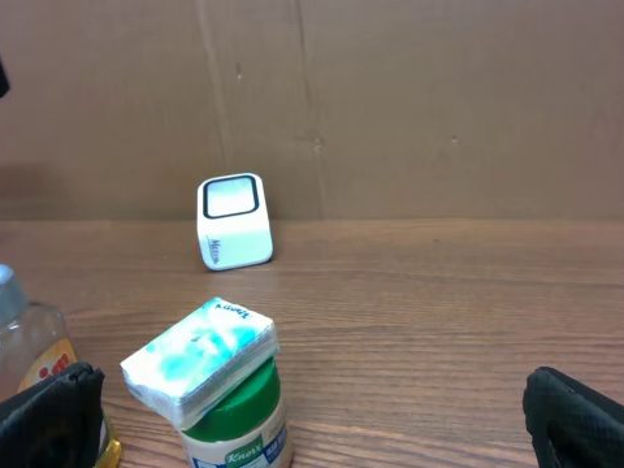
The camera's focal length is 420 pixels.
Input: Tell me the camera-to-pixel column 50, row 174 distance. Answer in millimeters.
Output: 776 mm
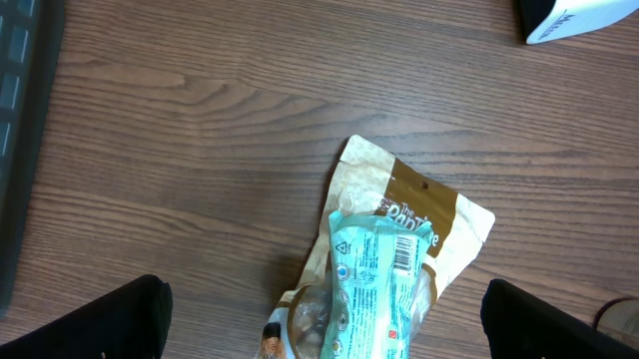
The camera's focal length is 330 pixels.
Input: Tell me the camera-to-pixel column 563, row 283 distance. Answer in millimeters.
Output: 297 mm
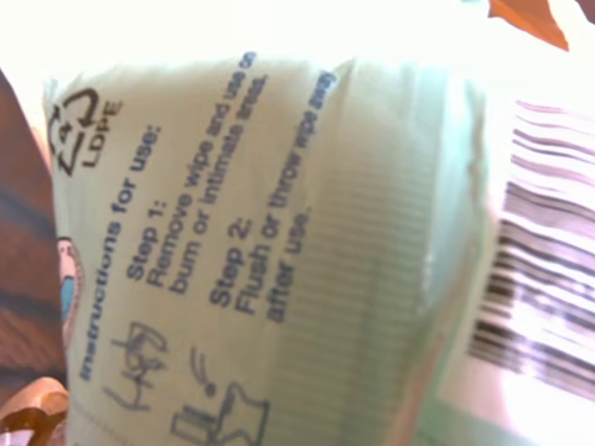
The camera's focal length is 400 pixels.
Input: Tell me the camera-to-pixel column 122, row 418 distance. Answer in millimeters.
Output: 54 mm
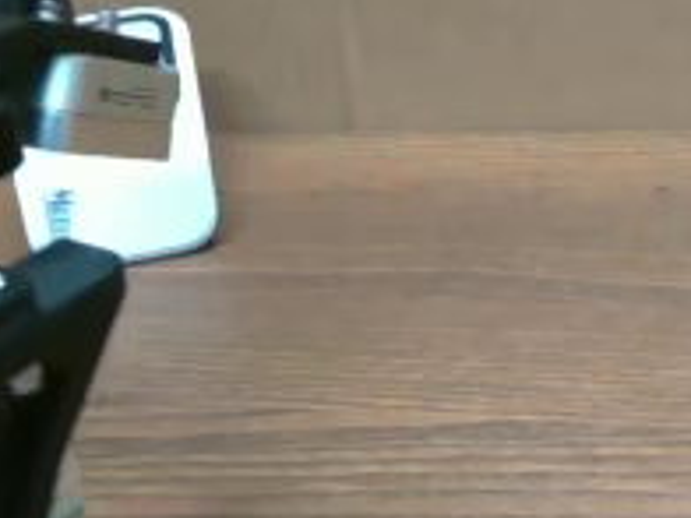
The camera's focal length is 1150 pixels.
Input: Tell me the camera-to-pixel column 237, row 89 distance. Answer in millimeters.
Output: 665 mm
